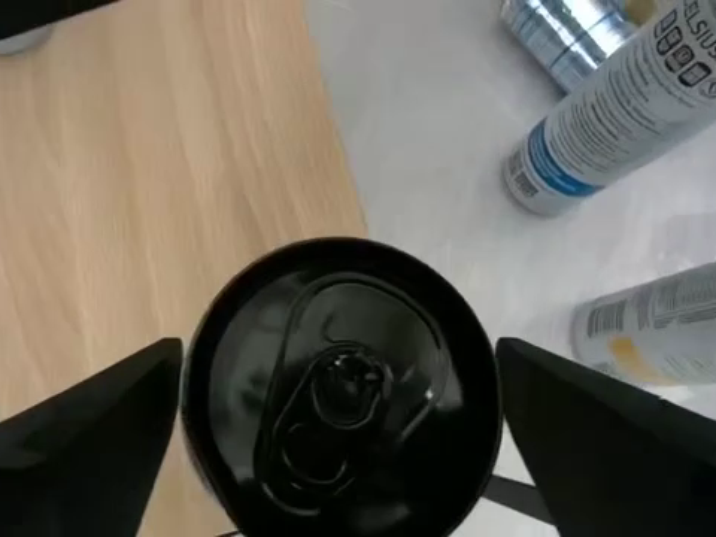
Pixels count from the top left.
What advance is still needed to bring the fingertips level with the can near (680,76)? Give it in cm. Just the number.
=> 11.9
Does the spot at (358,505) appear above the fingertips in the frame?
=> no
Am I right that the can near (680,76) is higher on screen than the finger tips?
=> yes
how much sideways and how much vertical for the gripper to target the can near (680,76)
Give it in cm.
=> 15.3 to the right, 6.4 up
